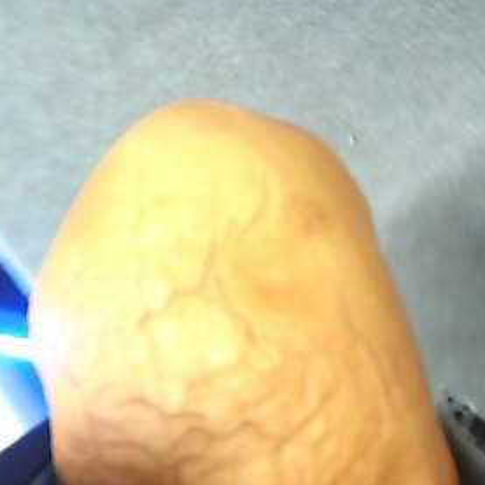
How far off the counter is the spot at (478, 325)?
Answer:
0.0 cm
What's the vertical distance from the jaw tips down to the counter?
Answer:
10.5 cm
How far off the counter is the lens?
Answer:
23.9 cm
